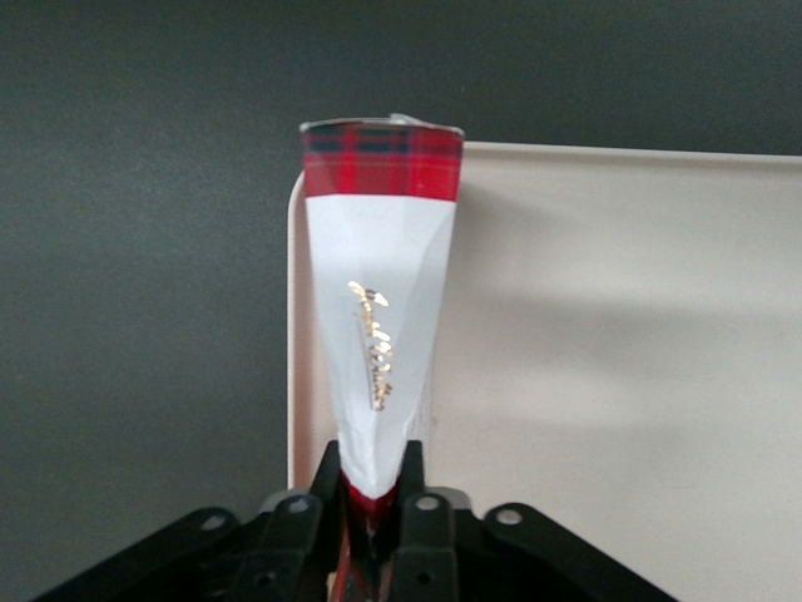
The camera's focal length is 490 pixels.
Query: how far is the tray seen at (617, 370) off the gripper centerline, left or right in centimeters? Roughly is fine.
Result: 11 cm right
Query: Along the tool's pointing axis, how far past the tip is the tray in centimeters? Roughly is fine.
Result: ~7 cm
Query: For the tool to point directly at the tray, does it move up or down in the camera picture?
Result: up
